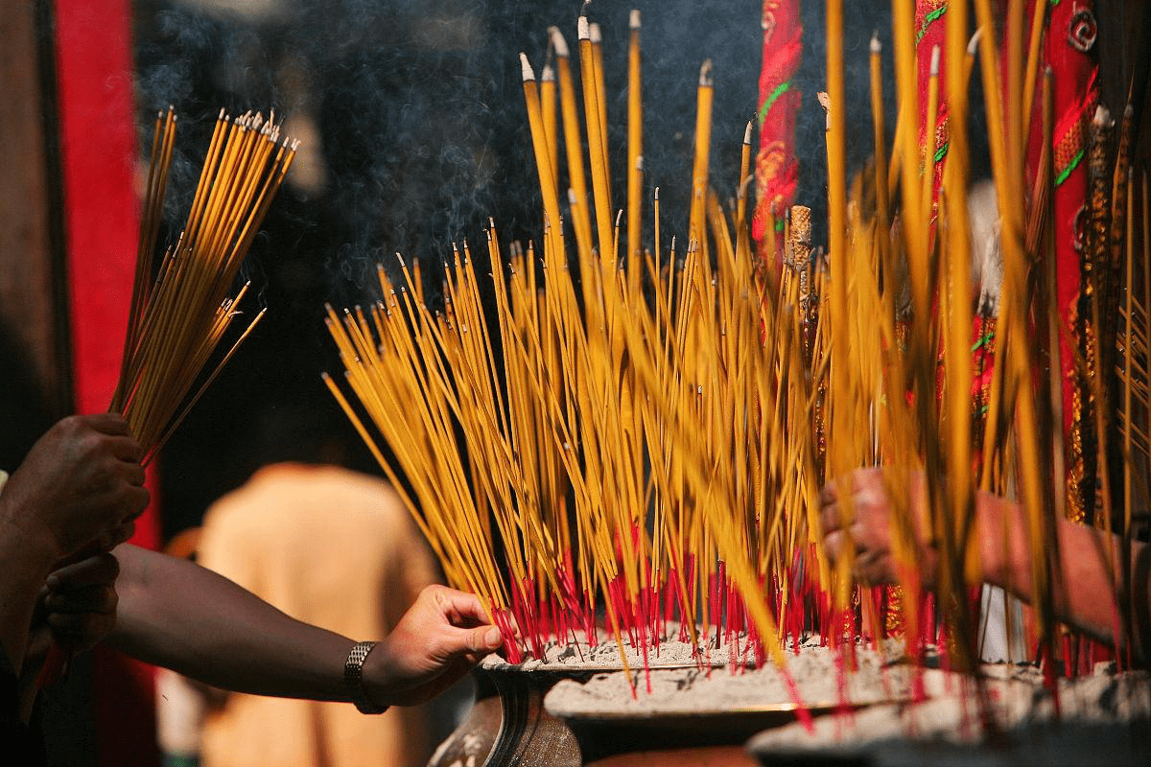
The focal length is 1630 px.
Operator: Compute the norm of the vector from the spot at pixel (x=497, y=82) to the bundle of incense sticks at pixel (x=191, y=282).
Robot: It's about 1.3 feet.
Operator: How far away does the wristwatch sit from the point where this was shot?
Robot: The camera is 4.0 feet from the wristwatch.
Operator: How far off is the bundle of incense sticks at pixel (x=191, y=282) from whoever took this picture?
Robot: That's 3.6 feet.
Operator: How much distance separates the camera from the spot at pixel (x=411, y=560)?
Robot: I'd say 4.6 feet.
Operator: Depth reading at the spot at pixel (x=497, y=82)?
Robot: It's about 4.5 feet away.
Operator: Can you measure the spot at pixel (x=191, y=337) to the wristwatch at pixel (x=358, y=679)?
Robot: 1.0 feet or so.
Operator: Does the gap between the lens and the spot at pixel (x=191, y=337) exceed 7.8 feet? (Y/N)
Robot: N.
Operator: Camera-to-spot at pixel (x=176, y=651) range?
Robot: The camera is 4.0 feet from the spot at pixel (x=176, y=651).
